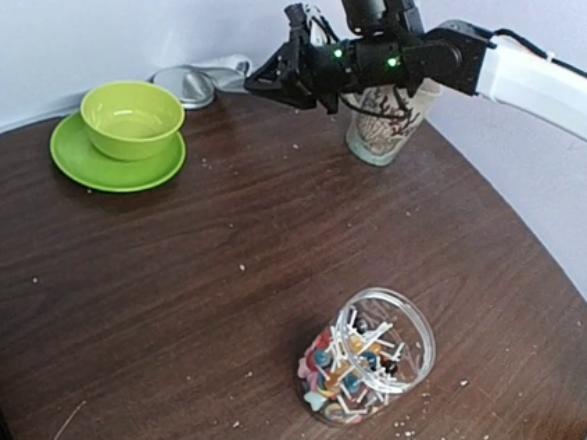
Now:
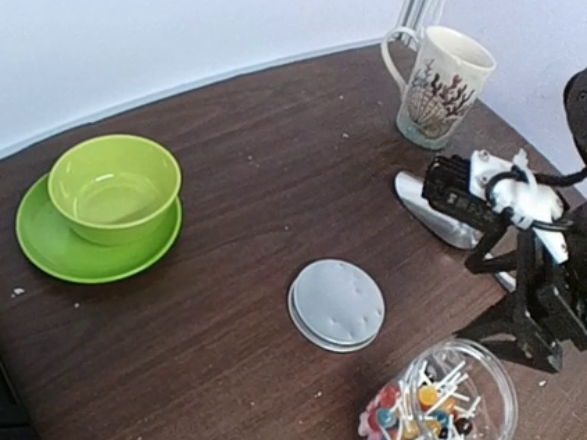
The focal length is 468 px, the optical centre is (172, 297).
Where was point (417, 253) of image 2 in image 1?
[351, 256]
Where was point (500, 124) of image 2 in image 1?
[446, 147]
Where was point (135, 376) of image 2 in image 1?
[83, 347]
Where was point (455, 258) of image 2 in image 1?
[388, 265]
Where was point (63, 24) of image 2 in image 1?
[44, 23]
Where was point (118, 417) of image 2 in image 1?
[66, 381]
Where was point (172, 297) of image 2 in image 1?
[122, 279]
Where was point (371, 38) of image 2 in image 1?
hidden
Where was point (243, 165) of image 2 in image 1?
[197, 166]
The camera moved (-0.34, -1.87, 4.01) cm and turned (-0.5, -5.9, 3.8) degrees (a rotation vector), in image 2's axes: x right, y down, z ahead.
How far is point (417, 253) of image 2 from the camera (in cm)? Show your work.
In image 1: (351, 256)
Lens distortion: too large to triangulate
Depth ≈ 42.9 cm
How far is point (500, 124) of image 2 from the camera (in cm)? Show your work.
In image 1: (446, 147)
Lens distortion: too large to triangulate
Depth ≈ 57.2 cm
